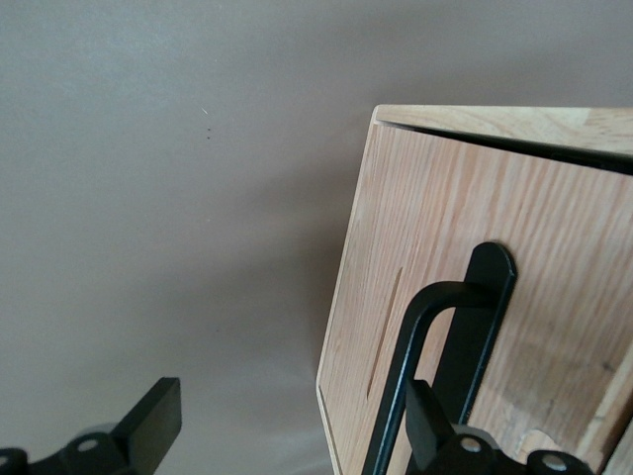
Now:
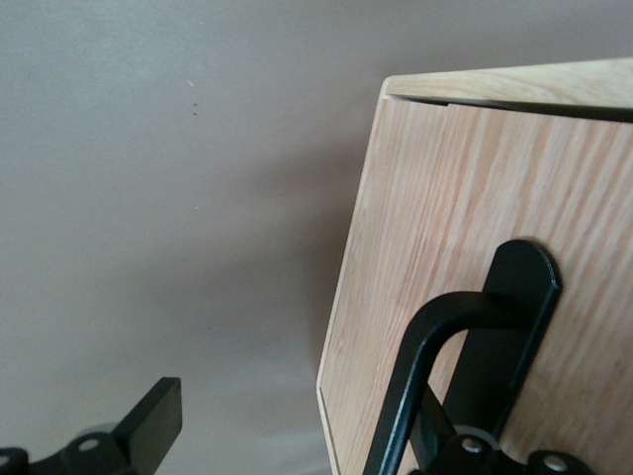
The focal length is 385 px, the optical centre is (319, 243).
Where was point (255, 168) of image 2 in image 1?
[261, 185]
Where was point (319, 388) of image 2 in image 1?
[319, 386]
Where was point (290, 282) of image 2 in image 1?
[291, 287]
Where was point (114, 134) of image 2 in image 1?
[137, 155]
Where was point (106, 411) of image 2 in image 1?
[120, 409]
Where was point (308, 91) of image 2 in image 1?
[307, 117]
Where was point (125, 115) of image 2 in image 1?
[147, 139]
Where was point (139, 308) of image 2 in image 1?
[155, 311]
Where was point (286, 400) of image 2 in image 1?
[287, 399]
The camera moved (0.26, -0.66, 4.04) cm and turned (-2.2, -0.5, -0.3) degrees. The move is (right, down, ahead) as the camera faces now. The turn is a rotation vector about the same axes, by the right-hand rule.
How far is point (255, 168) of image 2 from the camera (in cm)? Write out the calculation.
Same point in image 1: (261, 185)
Lens distortion: small
Corrected for the turn = (261, 185) rotated by (2.2, 0.5, 0.3) degrees = (264, 170)
Parallax in x = 264 - 255 = 9 px, too small to triangulate
Depth by eye ≈ 33.9 cm
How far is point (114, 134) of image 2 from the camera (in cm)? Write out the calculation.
Same point in image 1: (137, 155)
Lens distortion: small
Corrected for the turn = (137, 155) rotated by (2.2, 0.5, 0.3) degrees = (140, 139)
Parallax in x = 140 - 114 = 26 px
Pixels from centre = 140 - 319 = -179 px
Depth = (focal length * move right - pixels from centre * move ahead) / parallax = (385 * 0.26 - (-179) * 4.04) / 26 = (100.1 - (-723.16)) / 26 = 823.26 / 26 = 31.7 cm
